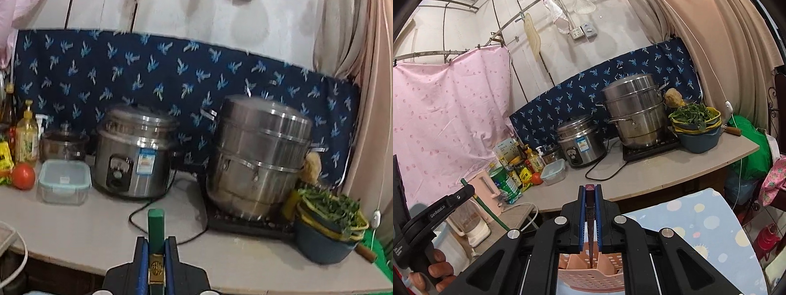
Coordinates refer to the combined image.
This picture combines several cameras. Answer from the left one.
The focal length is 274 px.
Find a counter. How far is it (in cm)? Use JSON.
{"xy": [89, 231], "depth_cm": 63.5}
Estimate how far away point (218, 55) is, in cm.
92.0
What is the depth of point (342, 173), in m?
0.916
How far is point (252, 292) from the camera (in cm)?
53.1
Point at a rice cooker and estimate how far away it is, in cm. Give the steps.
Position in the image: (137, 158)
Edge pixels: (96, 149), (171, 157)
Span in the image = sqrt((171 - 96)^2 + (157 - 149)^2) = 75 px
Real span ≈ 22.6 cm
Depth = focal length * real span / span in the image = 274 * 22.6 / 75 = 82.6 cm
